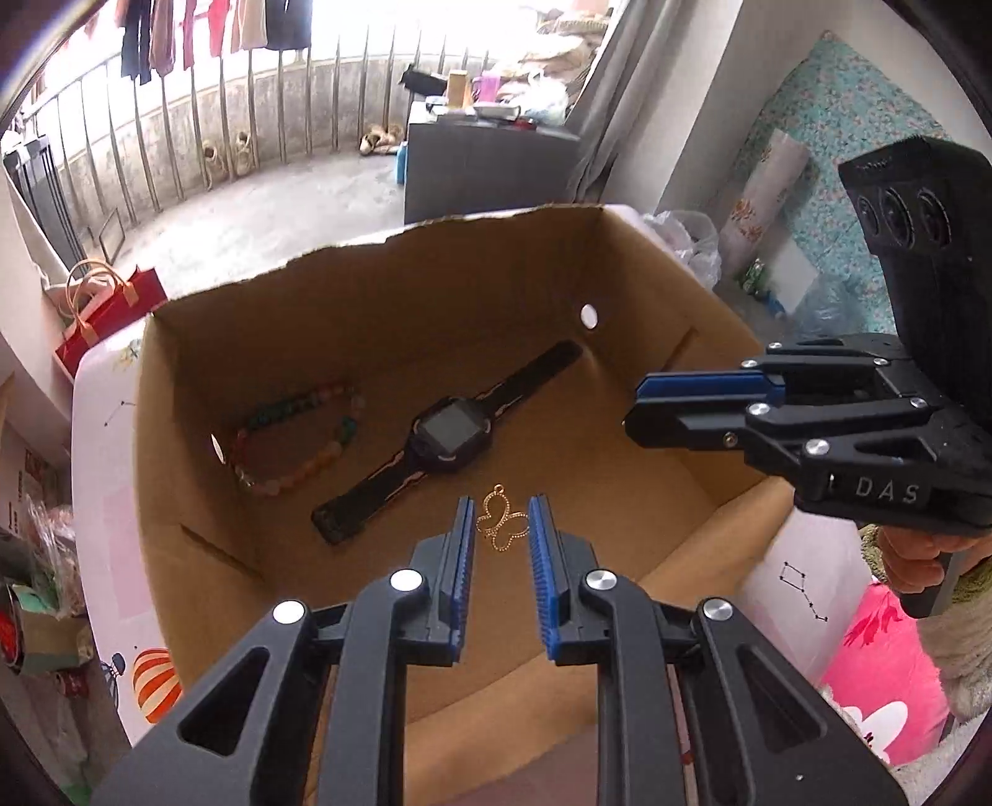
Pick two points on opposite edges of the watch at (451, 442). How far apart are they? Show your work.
Physical size ≈ 4.2 cm
Endpoints: (428, 407), (466, 464)
Size in pixels = √((466 − 428)² + (464 − 407)²) = 69 px
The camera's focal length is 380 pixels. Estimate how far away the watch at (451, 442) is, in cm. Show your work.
Depth = focal length × physical size ÷ size in pixels = 380 × 4.2 ÷ 69 = 23.1 cm
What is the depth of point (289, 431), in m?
0.216
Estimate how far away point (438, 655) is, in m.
0.063
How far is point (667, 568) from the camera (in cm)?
19.0
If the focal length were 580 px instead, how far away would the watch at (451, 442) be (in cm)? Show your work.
Depth = focal length × physical size ÷ size in pixels = 580 × 4.2 ÷ 69 = 35.3 cm
